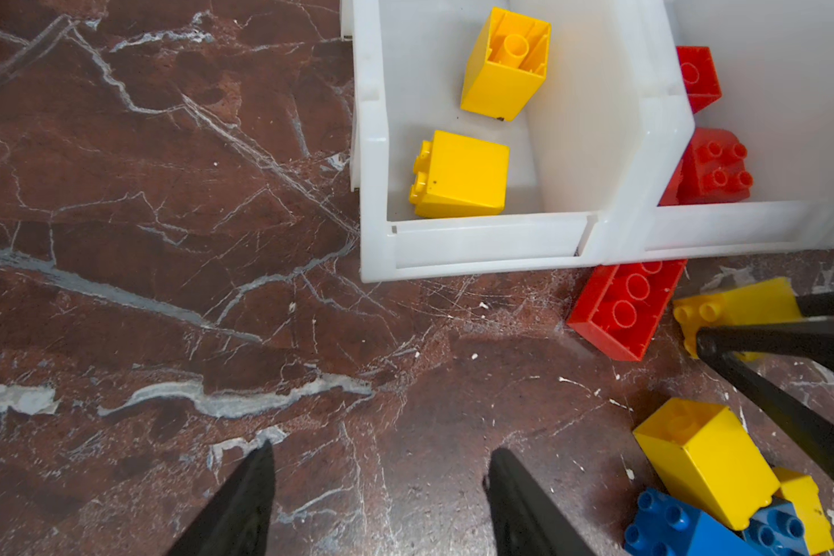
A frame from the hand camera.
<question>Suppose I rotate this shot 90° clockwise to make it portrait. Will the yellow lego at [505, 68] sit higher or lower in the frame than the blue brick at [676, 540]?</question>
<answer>Higher</answer>
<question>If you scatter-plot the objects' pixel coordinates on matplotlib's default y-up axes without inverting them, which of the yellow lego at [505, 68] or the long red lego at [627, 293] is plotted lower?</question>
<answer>The yellow lego</answer>
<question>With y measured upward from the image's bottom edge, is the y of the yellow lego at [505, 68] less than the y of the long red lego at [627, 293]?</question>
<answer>No</answer>
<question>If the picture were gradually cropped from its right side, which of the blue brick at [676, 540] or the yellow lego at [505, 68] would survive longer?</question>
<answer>The yellow lego</answer>
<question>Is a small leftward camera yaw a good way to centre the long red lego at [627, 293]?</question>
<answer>No</answer>
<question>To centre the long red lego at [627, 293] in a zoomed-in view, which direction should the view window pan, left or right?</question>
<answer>Right</answer>
